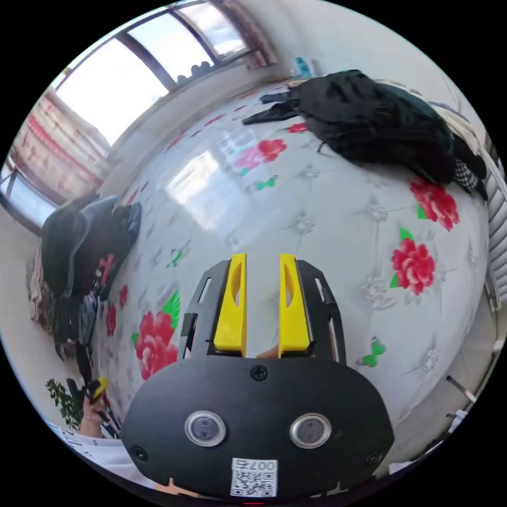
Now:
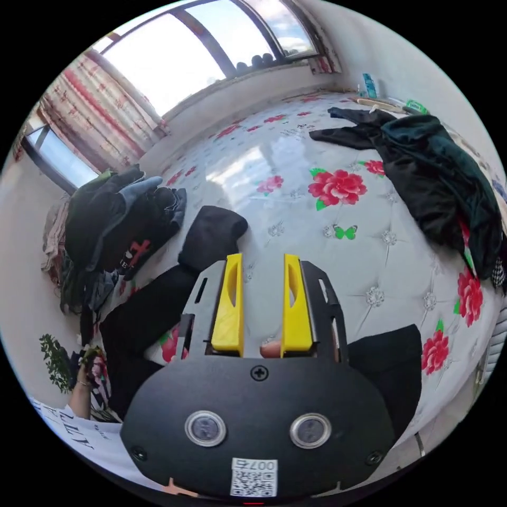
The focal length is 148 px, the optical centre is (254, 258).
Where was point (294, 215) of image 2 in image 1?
[225, 188]
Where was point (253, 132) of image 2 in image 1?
[195, 137]
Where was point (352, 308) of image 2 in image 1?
[288, 245]
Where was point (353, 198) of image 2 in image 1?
[276, 157]
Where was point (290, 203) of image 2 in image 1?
[221, 180]
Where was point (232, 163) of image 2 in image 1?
[177, 168]
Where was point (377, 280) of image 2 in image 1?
[310, 212]
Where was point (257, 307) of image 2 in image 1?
[200, 274]
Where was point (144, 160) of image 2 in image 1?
[103, 189]
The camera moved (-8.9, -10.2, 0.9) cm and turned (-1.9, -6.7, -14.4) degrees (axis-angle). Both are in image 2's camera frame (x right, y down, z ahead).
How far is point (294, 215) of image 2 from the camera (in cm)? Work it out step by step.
Match in image 1: (225, 188)
Lens distortion: too large to triangulate
Depth by eye ~ 36.2 cm
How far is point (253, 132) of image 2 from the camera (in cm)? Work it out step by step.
Match in image 1: (195, 137)
Lens distortion: too large to triangulate
Depth by eye ~ 75.5 cm
